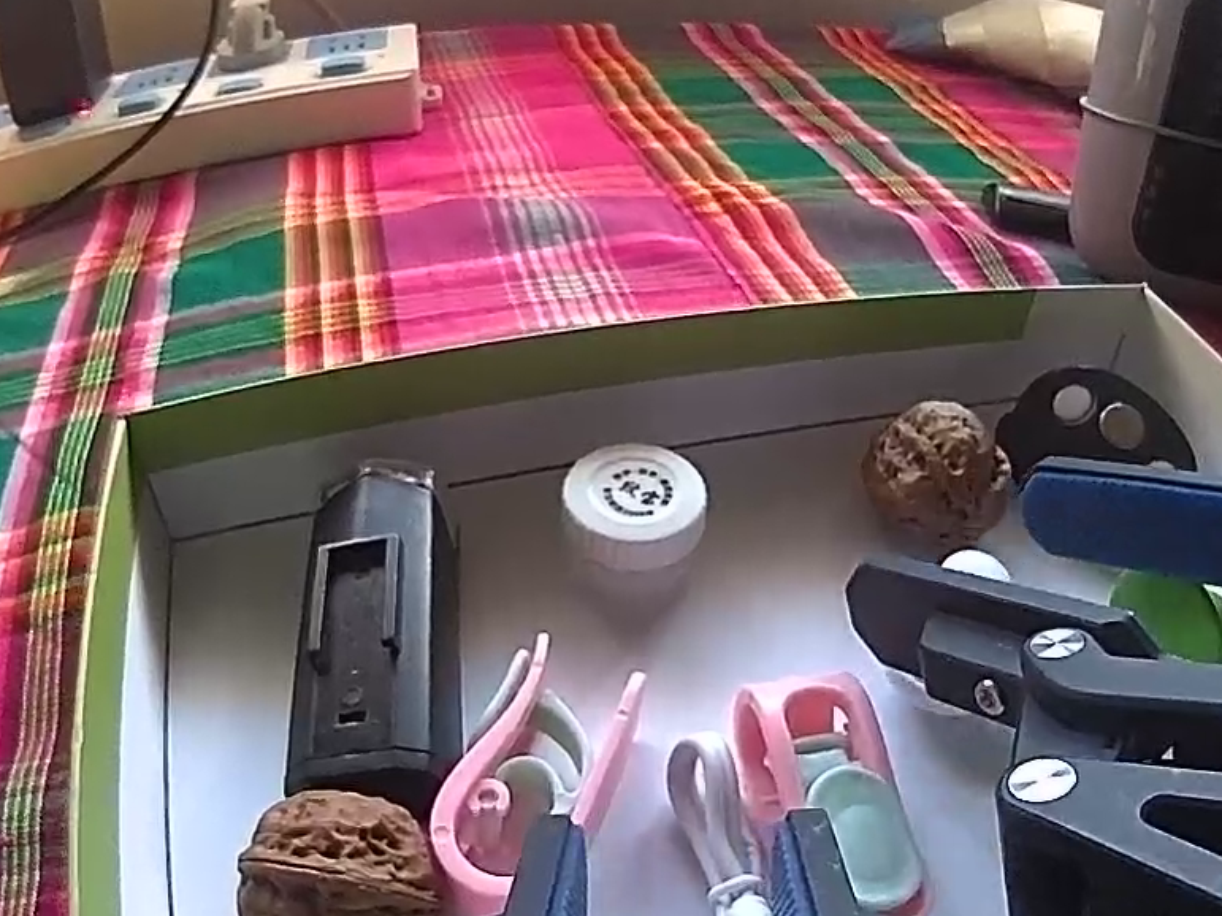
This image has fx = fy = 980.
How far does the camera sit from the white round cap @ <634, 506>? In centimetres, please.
Roughly 17.5cm
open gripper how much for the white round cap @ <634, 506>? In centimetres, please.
Roughly 2.6cm
